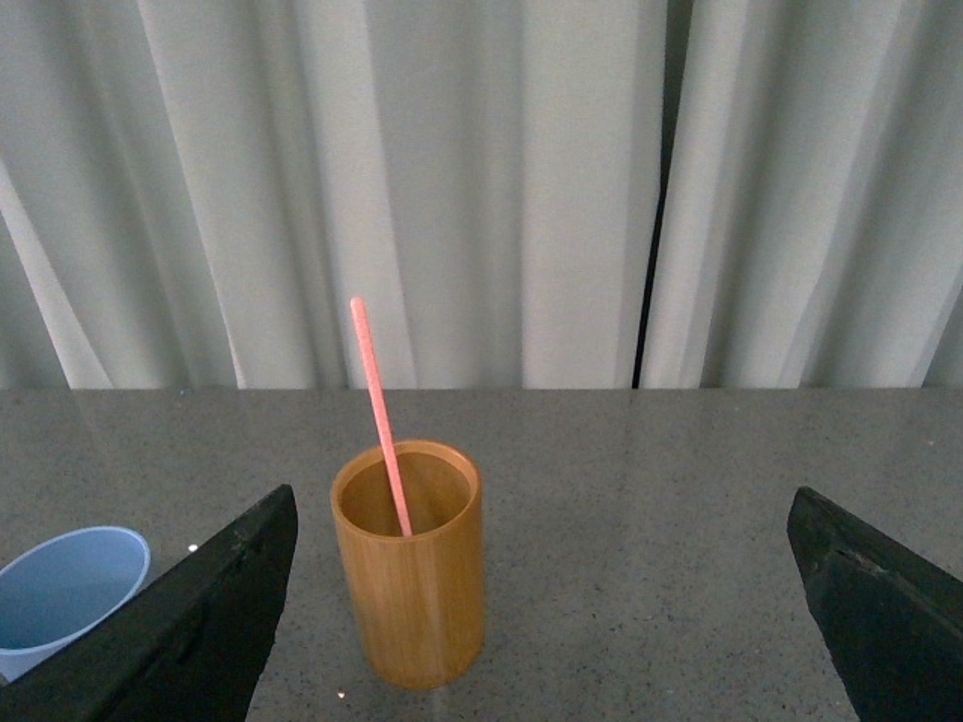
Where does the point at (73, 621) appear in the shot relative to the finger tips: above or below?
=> In the shot, the point at (73, 621) is below the finger tips.
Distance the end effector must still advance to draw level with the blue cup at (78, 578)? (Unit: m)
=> The blue cup at (78, 578) is 0.152 meters ahead.
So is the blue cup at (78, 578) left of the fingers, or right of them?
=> Hmm, left.
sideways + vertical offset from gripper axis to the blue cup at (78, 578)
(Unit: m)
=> Move the gripper 0.235 meters to the left and 0.199 meters down.
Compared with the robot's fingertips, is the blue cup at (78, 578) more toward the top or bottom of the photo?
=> The blue cup at (78, 578) is nearer the bottom of the photo than the robot's fingertips.
